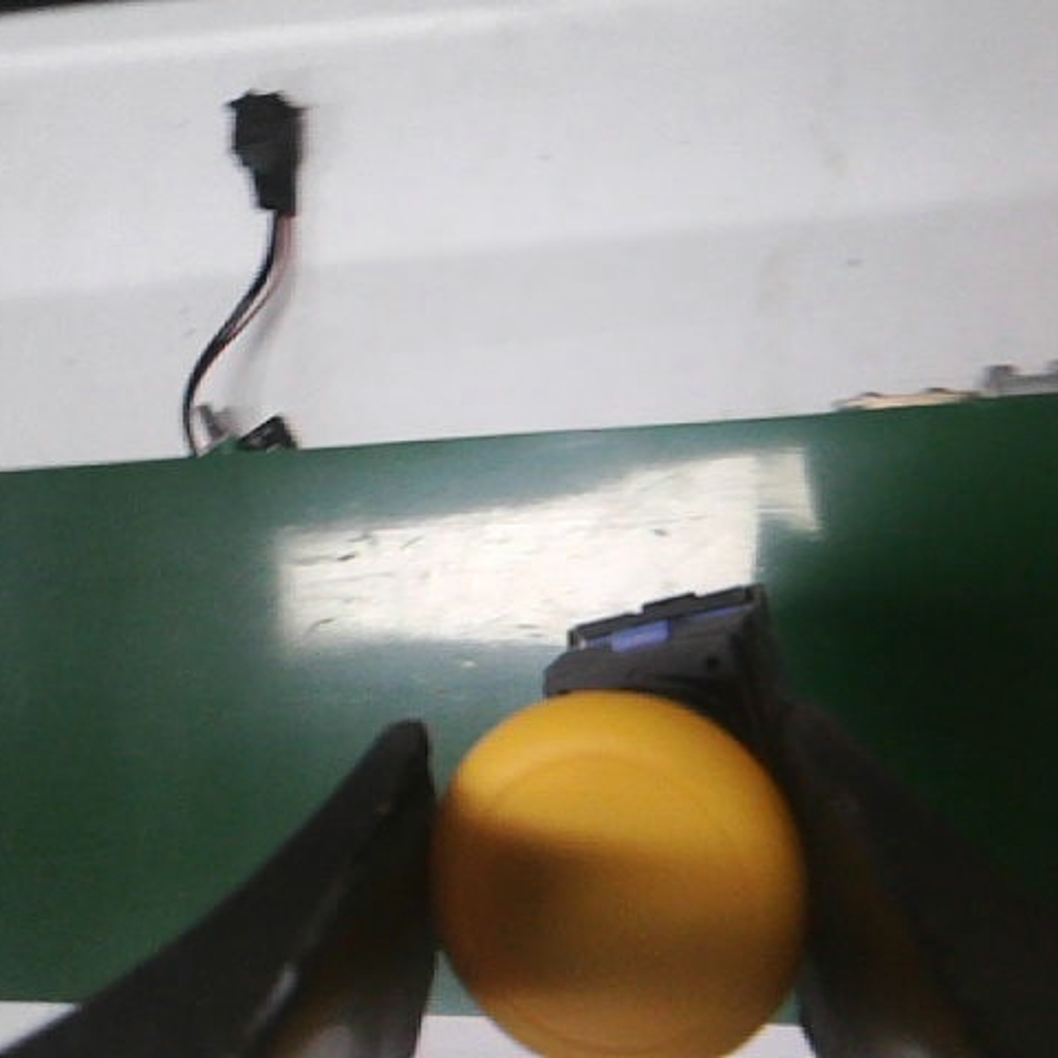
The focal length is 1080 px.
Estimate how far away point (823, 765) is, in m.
0.097
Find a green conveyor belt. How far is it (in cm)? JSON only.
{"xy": [120, 730], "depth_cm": 30.2}
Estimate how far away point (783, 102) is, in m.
0.346
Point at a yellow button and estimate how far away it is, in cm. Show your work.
Location: (622, 871)
Edge pixels: (435, 873), (801, 873)
Apparent size = 801 − 435 = 366 px
Actual size ≈ 3.2 cm
Depth = focal length × actual size ÷ apparent size = 1080 × 3.2 ÷ 366 = 9.4 cm
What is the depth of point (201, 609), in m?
0.299
